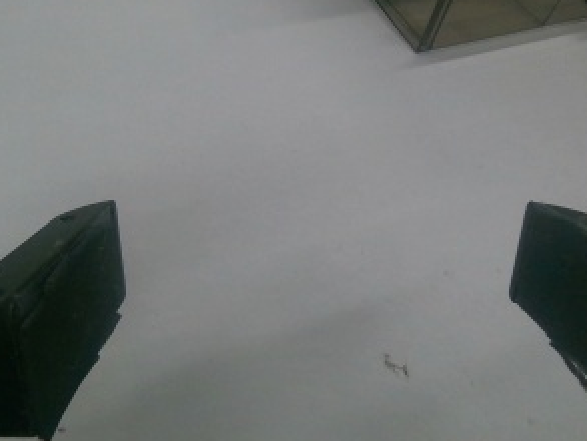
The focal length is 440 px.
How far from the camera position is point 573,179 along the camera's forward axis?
180 mm

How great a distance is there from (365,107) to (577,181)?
90 mm

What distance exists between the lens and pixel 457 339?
138 millimetres

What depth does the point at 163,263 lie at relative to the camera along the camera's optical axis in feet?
0.461

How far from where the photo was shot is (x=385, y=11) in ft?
0.748

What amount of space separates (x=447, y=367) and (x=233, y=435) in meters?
0.066

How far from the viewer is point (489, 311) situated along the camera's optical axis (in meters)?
0.144

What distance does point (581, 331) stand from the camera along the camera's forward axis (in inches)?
3.11

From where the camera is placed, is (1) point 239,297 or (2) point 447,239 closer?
(1) point 239,297

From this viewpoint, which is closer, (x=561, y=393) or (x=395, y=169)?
(x=561, y=393)

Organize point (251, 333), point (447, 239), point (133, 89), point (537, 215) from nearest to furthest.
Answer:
1. point (537, 215)
2. point (251, 333)
3. point (447, 239)
4. point (133, 89)

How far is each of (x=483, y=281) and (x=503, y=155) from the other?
2.45 inches

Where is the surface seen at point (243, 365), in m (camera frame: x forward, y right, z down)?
(0.126, -0.015, 0.042)

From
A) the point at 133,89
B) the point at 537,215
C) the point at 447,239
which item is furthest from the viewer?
the point at 133,89

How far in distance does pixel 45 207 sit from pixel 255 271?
3.02 inches

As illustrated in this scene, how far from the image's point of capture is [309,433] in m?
0.118

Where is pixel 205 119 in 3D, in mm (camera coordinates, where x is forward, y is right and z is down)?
(176, -36, -42)

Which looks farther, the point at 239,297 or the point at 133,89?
the point at 133,89

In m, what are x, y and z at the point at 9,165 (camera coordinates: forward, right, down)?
(0.154, -0.105, -0.020)

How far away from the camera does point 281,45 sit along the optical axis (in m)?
0.208

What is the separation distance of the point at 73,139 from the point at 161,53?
0.061 meters

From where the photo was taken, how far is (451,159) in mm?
179

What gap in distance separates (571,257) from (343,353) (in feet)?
0.230
